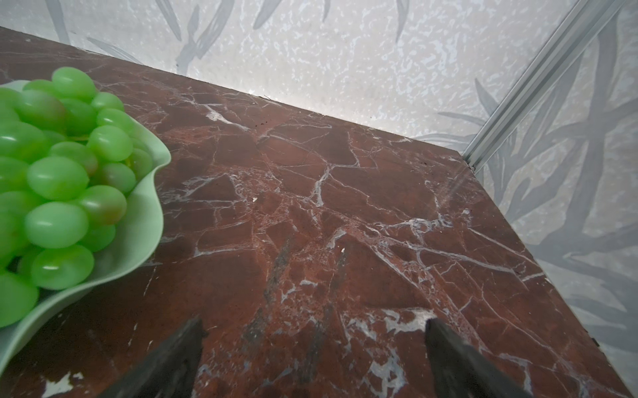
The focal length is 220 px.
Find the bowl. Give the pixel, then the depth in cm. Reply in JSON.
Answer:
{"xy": [144, 220], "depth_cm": 12.5}

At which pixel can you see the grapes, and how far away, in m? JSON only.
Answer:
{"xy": [58, 178], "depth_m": 0.097}

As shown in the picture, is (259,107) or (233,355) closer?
(233,355)

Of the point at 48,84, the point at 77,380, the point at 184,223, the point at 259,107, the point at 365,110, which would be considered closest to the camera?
the point at 77,380

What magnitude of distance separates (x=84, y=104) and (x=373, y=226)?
0.25 meters

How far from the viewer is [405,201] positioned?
291mm

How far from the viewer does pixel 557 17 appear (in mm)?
346

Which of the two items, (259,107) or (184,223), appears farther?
(259,107)

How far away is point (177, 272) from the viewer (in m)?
0.17

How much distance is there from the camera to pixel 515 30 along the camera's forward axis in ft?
1.17

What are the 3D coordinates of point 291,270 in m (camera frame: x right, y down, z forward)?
(-0.016, 0.056, 0.190)

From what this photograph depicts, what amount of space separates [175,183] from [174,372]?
0.609 feet

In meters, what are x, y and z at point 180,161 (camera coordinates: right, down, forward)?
(-0.143, -0.039, 0.246)

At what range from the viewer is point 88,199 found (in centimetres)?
10.3

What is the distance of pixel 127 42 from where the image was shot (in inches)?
15.69

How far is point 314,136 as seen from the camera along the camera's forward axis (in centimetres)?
35.2

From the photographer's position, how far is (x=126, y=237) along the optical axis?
12.0cm

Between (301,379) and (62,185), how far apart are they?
0.16m

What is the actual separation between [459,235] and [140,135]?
1.091 ft
